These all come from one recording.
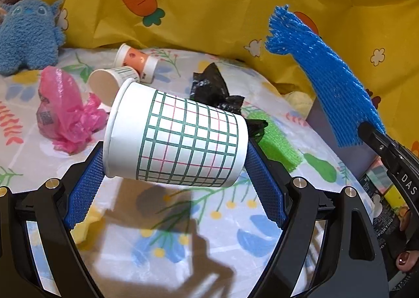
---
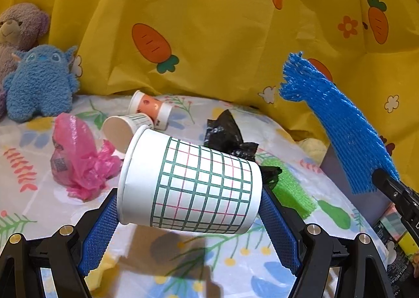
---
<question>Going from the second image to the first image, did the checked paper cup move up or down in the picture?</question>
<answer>up</answer>
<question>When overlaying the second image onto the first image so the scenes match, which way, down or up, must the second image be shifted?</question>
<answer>up</answer>
